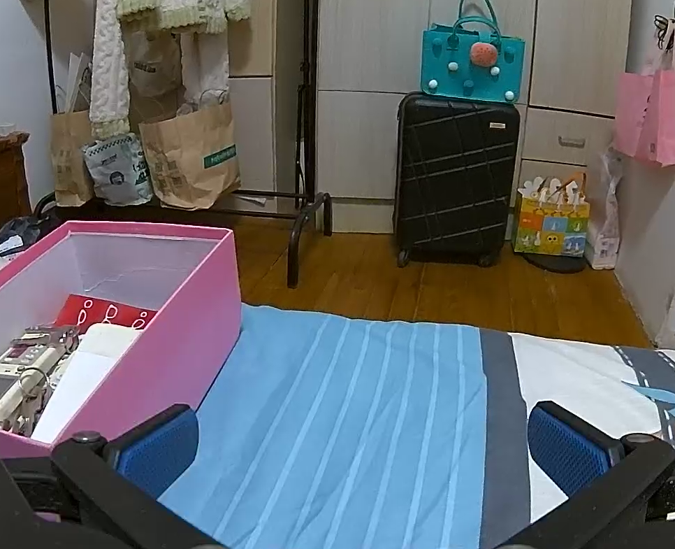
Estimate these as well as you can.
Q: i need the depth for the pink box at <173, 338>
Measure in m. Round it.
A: roughly 0.4 m
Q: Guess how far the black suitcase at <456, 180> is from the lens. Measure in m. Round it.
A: roughly 1.5 m
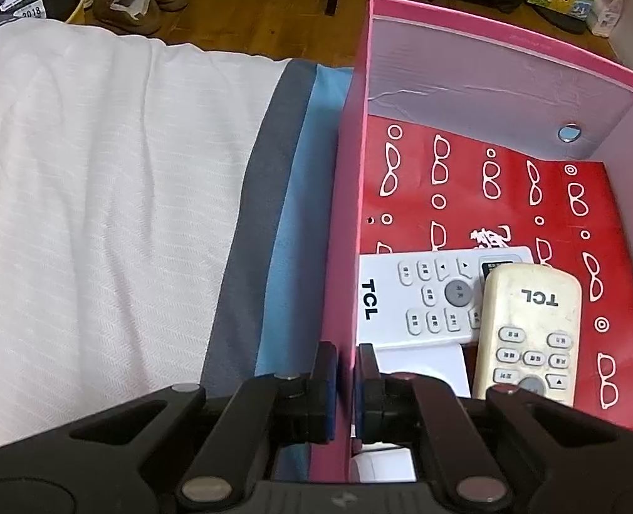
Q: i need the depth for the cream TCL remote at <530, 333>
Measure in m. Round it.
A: roughly 0.2 m
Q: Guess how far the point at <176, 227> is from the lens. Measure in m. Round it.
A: roughly 0.3 m
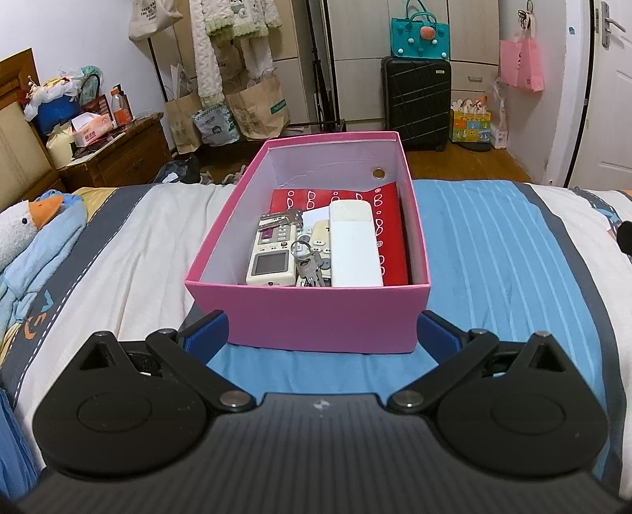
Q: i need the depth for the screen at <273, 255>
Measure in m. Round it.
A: roughly 0.3 m
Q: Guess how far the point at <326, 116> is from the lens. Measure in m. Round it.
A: roughly 1.8 m
